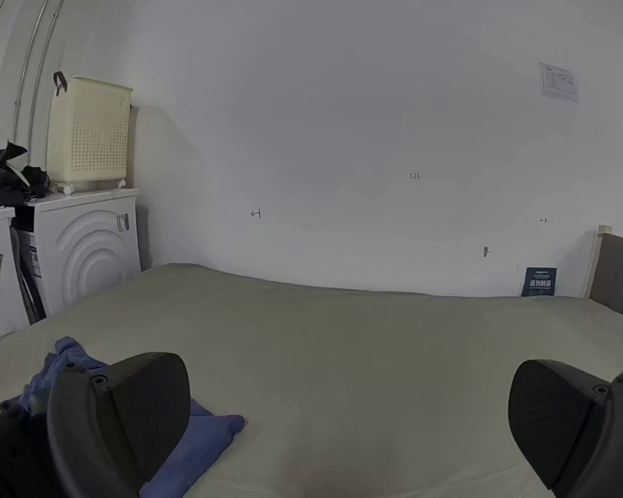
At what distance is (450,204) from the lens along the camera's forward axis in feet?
3.373

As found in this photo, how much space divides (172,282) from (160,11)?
1.426 metres

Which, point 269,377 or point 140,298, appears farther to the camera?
point 140,298

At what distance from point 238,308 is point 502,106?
50.20 inches

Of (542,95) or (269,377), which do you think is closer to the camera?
(269,377)

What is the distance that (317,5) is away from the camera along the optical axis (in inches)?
36.84

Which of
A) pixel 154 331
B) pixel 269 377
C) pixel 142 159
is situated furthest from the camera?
pixel 142 159

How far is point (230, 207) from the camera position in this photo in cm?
122.8

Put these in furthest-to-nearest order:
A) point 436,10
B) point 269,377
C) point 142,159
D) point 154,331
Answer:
point 142,159
point 436,10
point 154,331
point 269,377

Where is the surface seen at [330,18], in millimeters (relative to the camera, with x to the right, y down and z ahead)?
(47, -967, 944)

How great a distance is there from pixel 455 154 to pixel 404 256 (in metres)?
0.462

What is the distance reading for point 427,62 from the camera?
0.914 metres

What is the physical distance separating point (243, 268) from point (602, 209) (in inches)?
67.98

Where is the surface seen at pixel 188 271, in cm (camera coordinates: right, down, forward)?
(-54.9, 10.5, 121.5)

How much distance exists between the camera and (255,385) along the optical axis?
0.570 metres

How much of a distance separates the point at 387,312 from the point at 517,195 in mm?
731

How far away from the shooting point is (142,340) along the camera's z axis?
0.670m

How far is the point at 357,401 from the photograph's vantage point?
0.529 m

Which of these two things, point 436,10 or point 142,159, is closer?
point 436,10

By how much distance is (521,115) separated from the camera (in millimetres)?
874

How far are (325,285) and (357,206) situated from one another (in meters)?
0.362

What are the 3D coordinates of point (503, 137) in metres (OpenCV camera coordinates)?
(0.772, -0.448, 0.916)

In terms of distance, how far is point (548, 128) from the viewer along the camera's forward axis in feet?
2.795
